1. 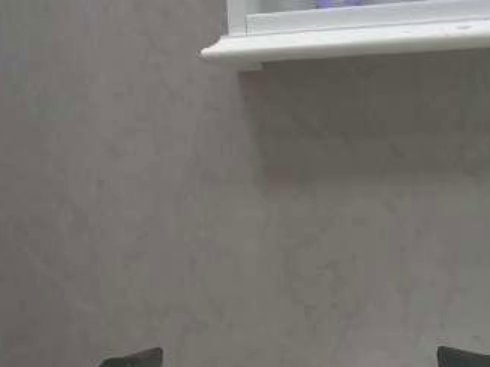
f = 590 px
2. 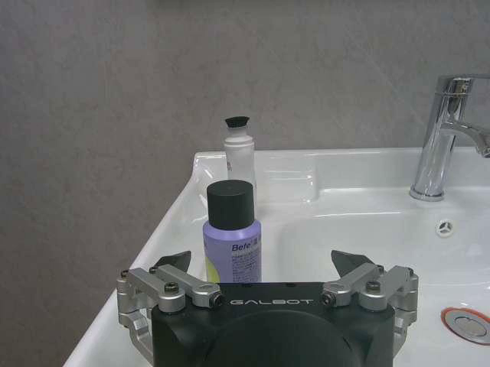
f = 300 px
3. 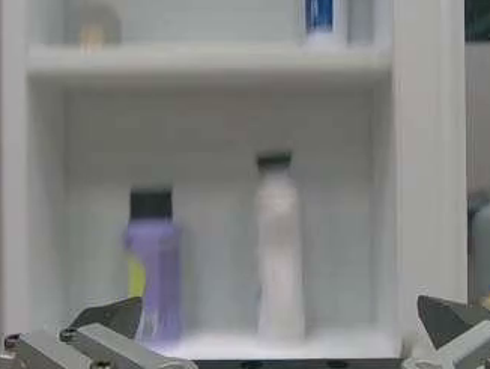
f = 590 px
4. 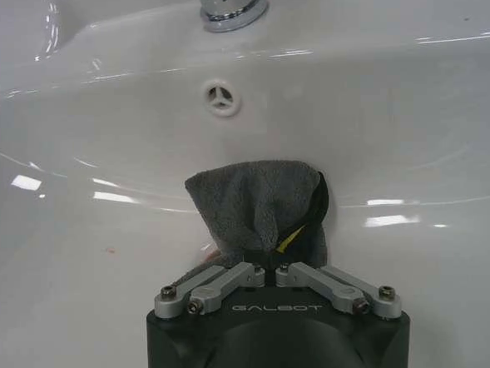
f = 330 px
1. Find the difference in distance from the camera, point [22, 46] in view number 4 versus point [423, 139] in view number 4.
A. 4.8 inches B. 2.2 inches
A. 4.8 inches
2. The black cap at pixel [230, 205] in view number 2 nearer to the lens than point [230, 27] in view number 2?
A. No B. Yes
B. Yes
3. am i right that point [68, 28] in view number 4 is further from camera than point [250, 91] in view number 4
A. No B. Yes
B. Yes
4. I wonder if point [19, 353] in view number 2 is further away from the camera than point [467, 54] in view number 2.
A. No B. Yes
B. Yes
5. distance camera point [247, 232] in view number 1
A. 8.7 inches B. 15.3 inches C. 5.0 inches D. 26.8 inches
D. 26.8 inches
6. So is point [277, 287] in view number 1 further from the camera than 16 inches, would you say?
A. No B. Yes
B. Yes
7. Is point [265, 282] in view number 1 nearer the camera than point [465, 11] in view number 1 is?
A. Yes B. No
B. No
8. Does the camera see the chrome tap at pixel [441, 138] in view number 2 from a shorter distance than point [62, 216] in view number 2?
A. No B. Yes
B. Yes
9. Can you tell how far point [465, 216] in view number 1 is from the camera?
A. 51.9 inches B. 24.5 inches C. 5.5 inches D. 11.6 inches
B. 24.5 inches
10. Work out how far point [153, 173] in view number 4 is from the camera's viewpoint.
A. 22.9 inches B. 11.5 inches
B. 11.5 inches
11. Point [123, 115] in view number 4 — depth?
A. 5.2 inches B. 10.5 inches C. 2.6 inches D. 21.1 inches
B. 10.5 inches
